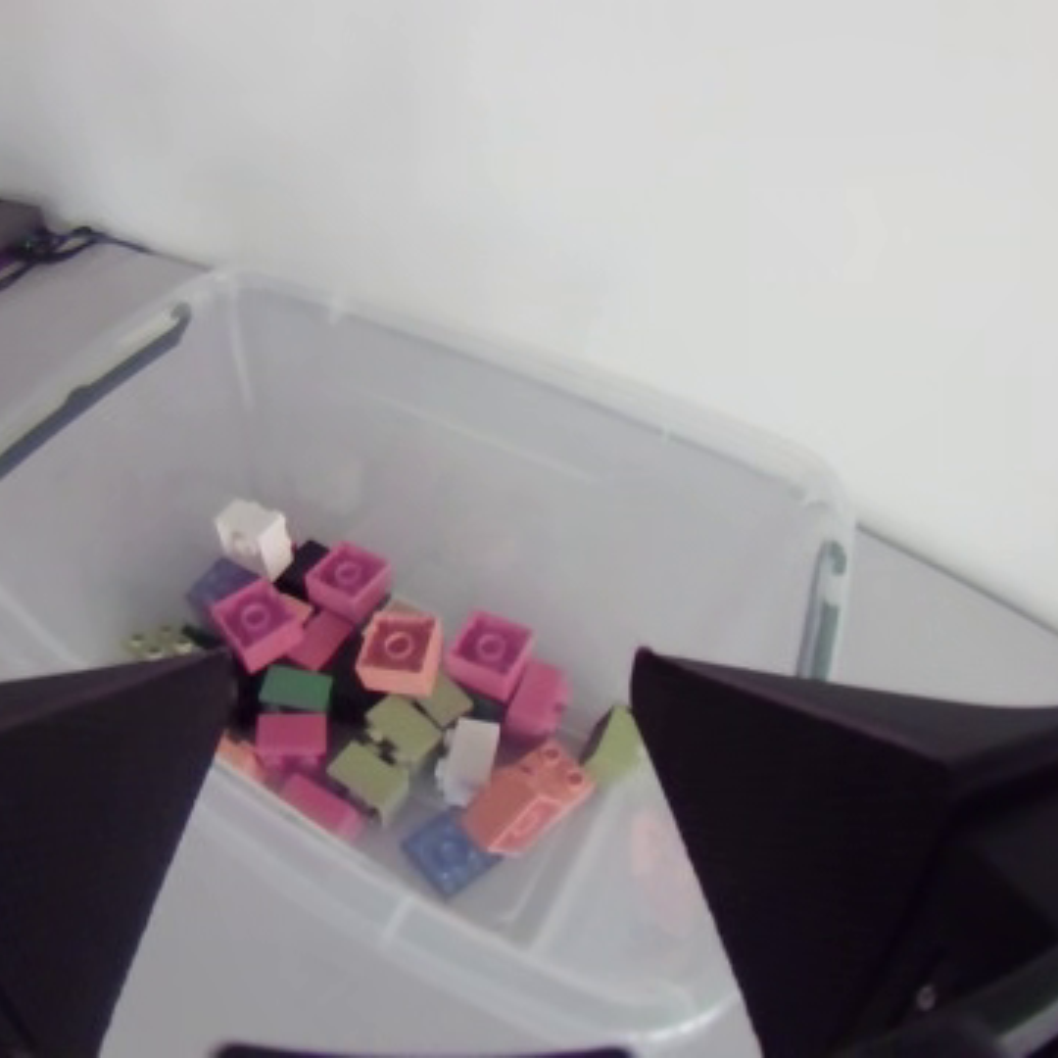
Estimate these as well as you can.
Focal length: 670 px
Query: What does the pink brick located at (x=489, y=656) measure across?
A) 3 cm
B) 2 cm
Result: A
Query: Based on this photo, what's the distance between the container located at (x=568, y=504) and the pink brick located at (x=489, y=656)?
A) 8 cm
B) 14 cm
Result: A
